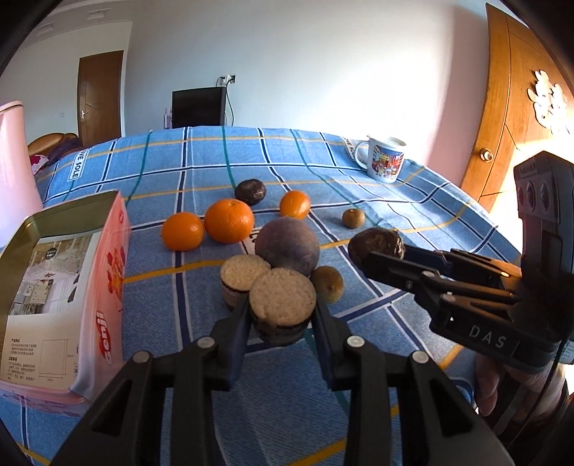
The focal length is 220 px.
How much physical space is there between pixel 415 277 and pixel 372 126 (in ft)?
3.938

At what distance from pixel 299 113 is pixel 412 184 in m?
1.067

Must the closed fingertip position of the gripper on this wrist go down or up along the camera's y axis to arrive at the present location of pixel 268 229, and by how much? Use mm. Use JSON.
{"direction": "up", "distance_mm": 46}

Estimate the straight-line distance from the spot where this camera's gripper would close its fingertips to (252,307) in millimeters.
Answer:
35

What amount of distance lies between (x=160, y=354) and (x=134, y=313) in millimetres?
41

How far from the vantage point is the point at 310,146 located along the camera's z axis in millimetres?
445

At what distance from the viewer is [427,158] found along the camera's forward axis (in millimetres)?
901

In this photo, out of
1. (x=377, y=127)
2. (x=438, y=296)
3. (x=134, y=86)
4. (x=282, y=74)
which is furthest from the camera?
(x=134, y=86)

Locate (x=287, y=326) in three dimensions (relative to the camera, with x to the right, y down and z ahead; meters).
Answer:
(0.003, 0.036, 0.094)

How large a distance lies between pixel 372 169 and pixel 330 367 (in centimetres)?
47.1

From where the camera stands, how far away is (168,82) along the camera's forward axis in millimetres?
1740

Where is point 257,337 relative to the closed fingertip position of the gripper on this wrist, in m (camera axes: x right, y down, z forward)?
(-0.015, 0.024, -0.001)

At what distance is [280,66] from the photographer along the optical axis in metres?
1.091

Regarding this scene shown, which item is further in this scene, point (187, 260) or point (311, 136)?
point (311, 136)

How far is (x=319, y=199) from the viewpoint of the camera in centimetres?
30.3

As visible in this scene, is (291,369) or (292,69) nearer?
(291,369)

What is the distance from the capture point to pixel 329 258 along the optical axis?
0.204 m

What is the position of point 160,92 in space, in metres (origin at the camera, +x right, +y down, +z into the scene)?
(-1.484, -1.879, 1.903)

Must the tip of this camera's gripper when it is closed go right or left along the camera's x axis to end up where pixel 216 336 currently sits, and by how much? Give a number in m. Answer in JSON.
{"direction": "left", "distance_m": 0.026}

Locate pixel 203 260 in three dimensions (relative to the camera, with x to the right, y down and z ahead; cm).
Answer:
(-6.5, 1.2, 17.7)

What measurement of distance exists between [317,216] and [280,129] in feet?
0.933

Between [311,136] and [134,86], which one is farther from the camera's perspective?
[134,86]

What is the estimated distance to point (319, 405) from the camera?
9.8 cm

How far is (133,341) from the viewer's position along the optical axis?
0.358 ft

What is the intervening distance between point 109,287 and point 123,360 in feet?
0.163

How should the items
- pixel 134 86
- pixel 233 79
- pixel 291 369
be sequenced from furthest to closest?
pixel 134 86 > pixel 233 79 > pixel 291 369

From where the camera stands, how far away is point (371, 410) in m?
0.044
